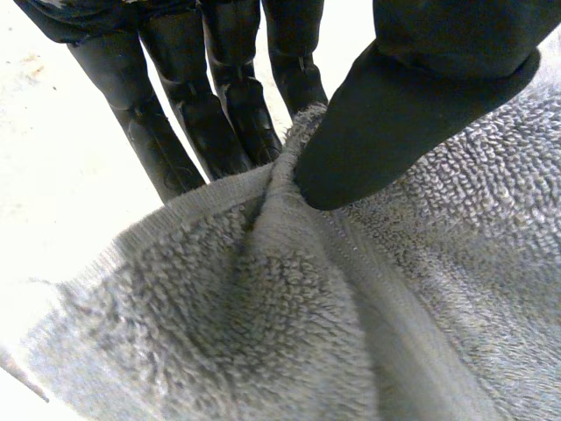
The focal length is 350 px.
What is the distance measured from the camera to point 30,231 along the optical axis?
51.6 centimetres

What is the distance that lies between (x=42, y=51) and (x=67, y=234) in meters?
0.268

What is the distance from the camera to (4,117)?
479 millimetres

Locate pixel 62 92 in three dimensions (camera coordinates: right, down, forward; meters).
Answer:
(-0.321, -0.177, 0.500)

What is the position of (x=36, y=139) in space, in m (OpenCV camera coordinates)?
(-0.358, -0.107, 0.498)

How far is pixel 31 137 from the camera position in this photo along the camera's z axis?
495 millimetres

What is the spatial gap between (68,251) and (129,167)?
16.3cm

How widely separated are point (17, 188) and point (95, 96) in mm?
178

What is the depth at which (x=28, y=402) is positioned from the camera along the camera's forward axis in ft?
1.702

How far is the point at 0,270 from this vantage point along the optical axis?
0.511 m

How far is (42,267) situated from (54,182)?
0.134m

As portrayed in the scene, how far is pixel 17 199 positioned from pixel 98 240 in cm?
12.4

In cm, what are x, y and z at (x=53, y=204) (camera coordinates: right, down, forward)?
(-34.8, -1.3, 52.2)

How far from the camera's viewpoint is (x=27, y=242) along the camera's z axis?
51.8cm

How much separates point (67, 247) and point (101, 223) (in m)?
0.062

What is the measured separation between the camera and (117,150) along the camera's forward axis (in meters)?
0.543

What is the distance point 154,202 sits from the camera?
579 millimetres

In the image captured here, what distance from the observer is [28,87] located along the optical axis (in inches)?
19.01

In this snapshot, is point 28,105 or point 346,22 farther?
point 346,22

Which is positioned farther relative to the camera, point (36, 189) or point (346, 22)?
point (346, 22)
